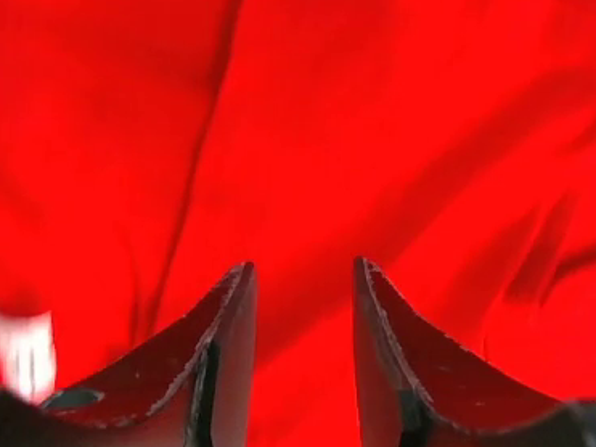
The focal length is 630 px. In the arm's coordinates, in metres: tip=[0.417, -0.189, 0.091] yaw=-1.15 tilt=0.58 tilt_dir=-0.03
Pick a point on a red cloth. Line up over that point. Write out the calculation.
Red cloth: at (111, 57)
Where the gripper would land: (242, 179)
Gap right in the image ≈ -0.038 m
Gap up in the image ≈ 0.042 m
Image right, in the arm's axes = (cos(yaw), sin(yaw)) = (cos(-1.15), sin(-1.15)) = (0.408, -0.913)
Image up, in the arm's axes = (-sin(yaw), cos(yaw)) = (0.913, 0.408)
Move = gap right * image right + gap up * image up = -0.038 * (0.408, -0.913) + 0.042 * (0.913, 0.408) = (0.023, 0.052) m
Goal = tip + move = (0.417, -0.189) + (0.023, 0.052) = (0.440, -0.137) m
Distance to move = sqrt(0.023^2 + 0.052^2) = 0.057 m
Lined up already (within 0.02 m)? 0.057 >= 0.02, so no
